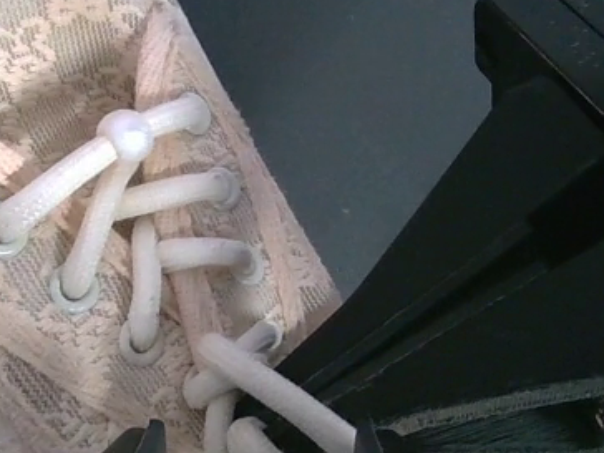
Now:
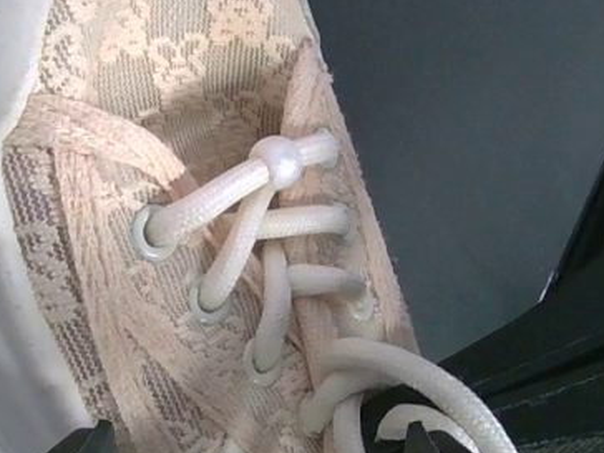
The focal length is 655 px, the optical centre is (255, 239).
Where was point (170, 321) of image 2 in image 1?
[30, 316]
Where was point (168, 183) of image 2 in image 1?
[5, 177]
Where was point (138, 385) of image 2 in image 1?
[4, 384]
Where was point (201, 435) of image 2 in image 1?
[83, 422]
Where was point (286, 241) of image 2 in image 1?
[154, 216]
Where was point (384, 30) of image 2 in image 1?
out of view
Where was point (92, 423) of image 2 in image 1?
out of view
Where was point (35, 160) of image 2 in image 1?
out of view
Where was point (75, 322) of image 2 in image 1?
out of view
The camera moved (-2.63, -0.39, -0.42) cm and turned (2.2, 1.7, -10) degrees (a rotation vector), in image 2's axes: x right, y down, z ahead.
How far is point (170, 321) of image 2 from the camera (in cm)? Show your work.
In image 1: (30, 316)
Lens distortion: small
Without the rotation = (30, 316) rotated by (-2.2, -1.7, 10) degrees = (-5, 300)
Parallax in x = -5 − 170 = -175 px
Pixels from centre = -5 − 255 = -260 px
Depth = (focal length × move right − pixels from centre × move ahead) / parallax = (655 × (-2.63) − (-260) × (-0.42)) / (-175) = (-1722.65 − 109.2) / (-175) = -1831.85 / (-175) = 10.5 cm
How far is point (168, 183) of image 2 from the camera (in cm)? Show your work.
In image 1: (5, 177)
Lens distortion: small
Without the rotation = (5, 177) rotated by (-2.2, -1.7, 10) degrees = (-4, 157)
Parallax in x = -4 − 168 = -172 px
Pixels from centre = -4 − 255 = -259 px
Depth = (focal length × move right − pixels from centre × move ahead) / parallax = (655 × (-2.63) − (-259) × (-0.42)) / (-172) = (-1722.65 − 108.78) / (-172) = -1831.43 / (-172) = 10.6 cm
